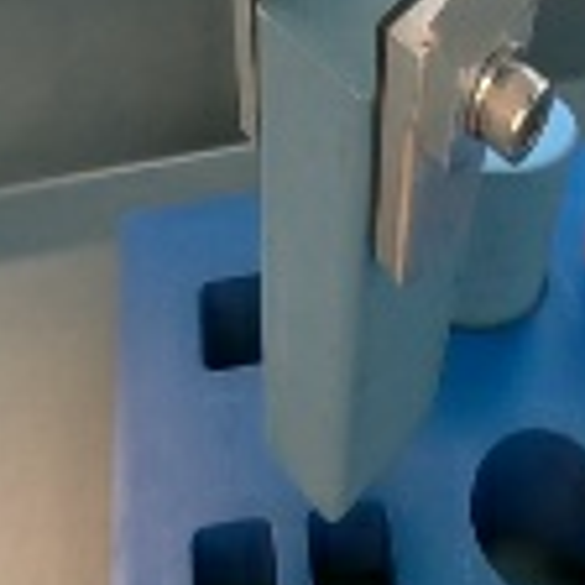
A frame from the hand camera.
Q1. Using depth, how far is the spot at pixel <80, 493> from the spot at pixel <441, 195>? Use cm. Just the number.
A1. 20

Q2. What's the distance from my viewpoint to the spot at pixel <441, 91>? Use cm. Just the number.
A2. 12

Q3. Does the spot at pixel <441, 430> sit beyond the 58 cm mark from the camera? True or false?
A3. false

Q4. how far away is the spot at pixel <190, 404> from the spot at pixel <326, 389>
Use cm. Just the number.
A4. 9

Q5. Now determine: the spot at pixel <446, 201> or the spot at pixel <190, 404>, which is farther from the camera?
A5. spot at pixel <190, 404>

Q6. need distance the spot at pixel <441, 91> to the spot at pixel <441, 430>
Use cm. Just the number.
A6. 14

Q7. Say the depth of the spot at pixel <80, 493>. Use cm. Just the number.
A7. 29

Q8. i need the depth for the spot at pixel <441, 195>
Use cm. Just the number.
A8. 14

